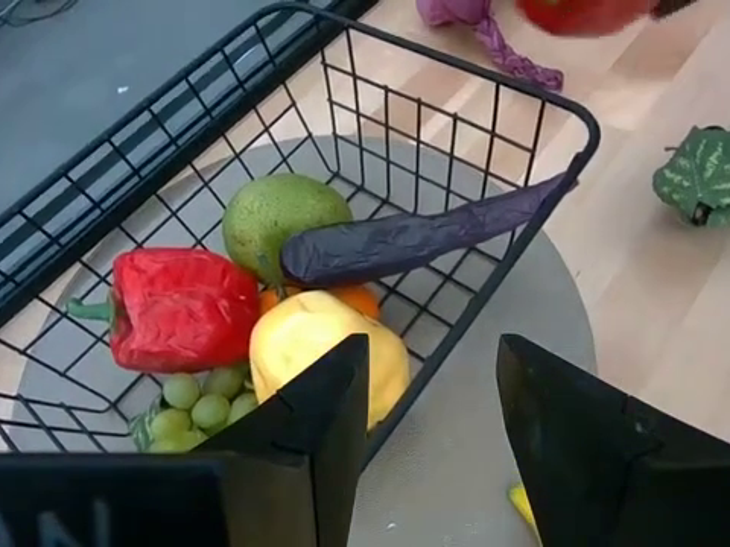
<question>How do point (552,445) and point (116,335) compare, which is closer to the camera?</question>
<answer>point (552,445)</answer>
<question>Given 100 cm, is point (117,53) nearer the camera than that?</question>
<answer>No</answer>
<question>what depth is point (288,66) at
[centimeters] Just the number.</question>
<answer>46.3</answer>
